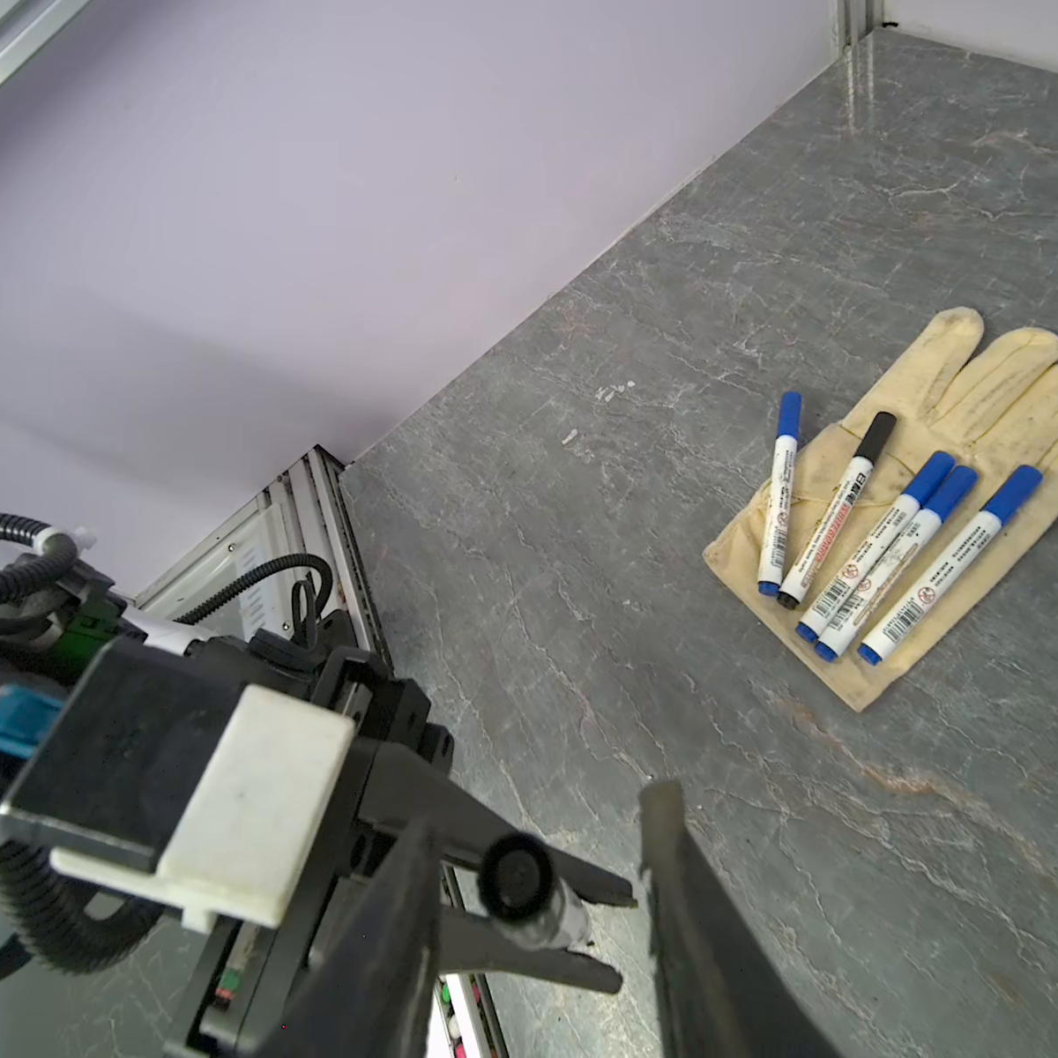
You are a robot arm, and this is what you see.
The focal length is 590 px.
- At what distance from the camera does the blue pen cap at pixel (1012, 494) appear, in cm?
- Around 33.3 cm.
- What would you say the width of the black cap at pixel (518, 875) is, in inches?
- Around 0.8 in across.
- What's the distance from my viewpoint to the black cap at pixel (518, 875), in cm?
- It's about 16.0 cm away.
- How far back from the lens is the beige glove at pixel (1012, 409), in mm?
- It's 366 mm away.
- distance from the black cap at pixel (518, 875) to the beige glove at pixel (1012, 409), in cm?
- 39.1 cm
